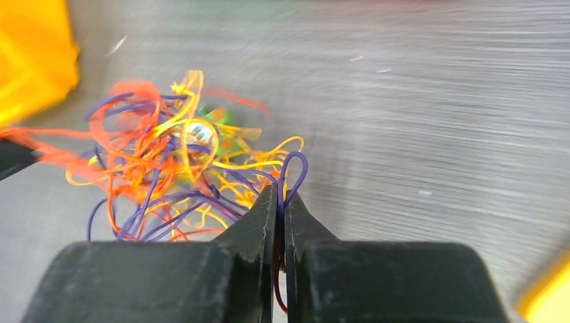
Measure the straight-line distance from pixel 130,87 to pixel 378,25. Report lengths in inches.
~9.1 in

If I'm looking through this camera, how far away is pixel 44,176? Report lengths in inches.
~11.9 in

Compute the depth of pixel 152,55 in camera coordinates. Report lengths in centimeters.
~27.7 cm

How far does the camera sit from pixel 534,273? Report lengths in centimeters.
~17.4 cm

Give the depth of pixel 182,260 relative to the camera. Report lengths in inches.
~1.3 in

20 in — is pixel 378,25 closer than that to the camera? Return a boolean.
true

